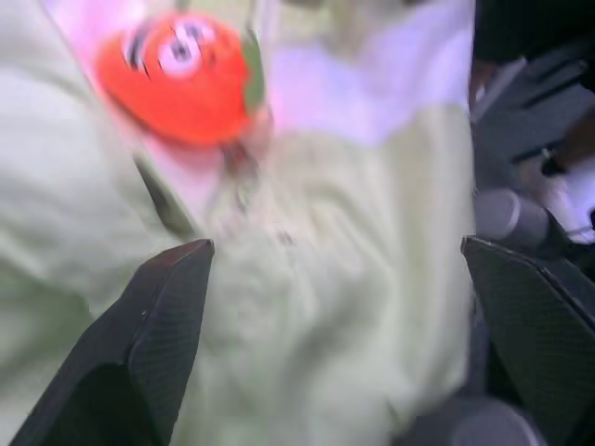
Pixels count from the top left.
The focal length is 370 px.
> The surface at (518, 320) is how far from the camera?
About 0.080 m
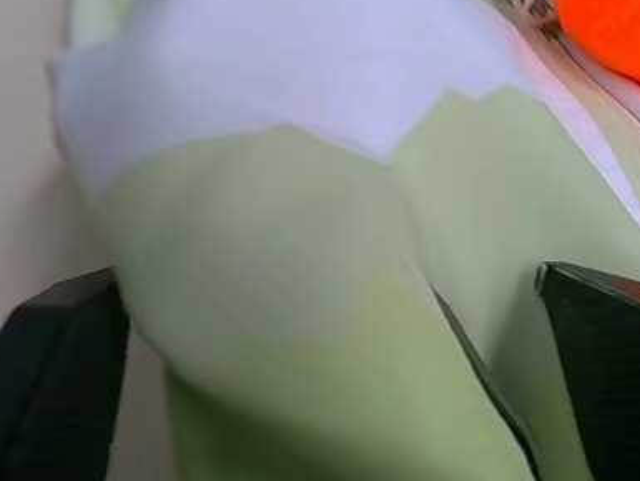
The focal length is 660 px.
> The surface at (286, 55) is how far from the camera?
About 0.095 m
